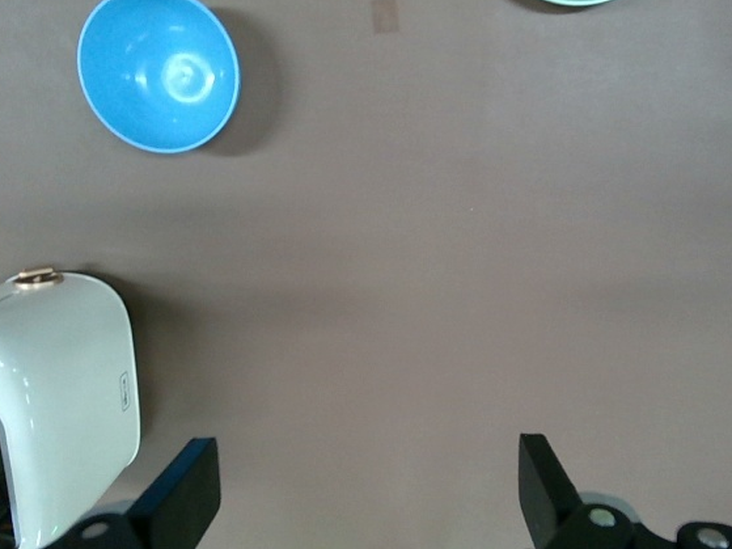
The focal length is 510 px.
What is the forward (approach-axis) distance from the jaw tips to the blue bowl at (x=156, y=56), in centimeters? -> 31.3
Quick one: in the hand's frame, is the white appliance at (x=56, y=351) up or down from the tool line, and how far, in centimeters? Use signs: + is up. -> -4.4
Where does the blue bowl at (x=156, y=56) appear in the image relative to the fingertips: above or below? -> Above.
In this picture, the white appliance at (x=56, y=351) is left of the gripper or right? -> left
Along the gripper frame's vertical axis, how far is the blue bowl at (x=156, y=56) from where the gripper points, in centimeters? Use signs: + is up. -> 21.4
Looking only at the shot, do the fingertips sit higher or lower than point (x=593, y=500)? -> Higher.
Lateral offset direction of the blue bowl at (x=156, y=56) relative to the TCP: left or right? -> left
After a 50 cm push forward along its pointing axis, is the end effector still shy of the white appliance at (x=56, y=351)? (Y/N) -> N.
